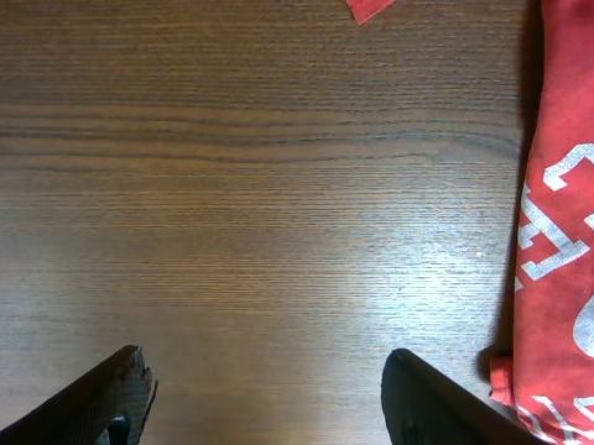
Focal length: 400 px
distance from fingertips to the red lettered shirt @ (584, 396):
0.245 m
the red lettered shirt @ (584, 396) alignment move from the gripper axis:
0.189 m right, then 0.120 m down
